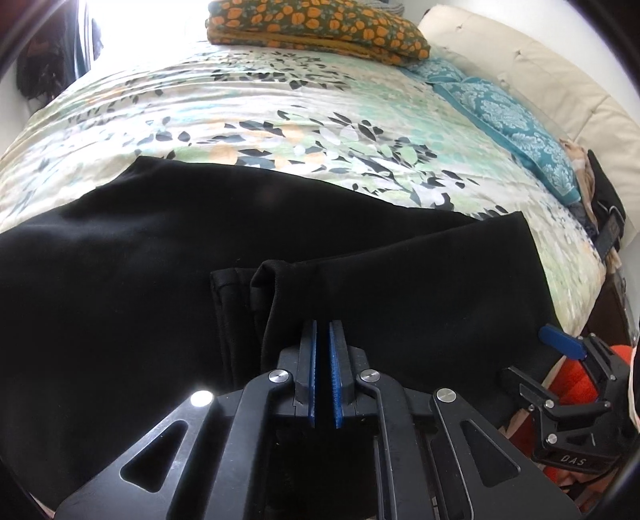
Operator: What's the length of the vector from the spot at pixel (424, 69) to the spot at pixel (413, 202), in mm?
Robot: approx. 1053 mm
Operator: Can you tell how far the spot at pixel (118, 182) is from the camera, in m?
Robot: approx. 0.130 m
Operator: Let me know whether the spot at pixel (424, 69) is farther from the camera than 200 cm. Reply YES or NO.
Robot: NO
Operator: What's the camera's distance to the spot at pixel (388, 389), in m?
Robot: approx. 0.068 m
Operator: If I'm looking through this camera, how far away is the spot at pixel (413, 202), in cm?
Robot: approx. 21.7 cm
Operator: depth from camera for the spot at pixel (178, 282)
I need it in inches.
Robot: approx. 4.5 in
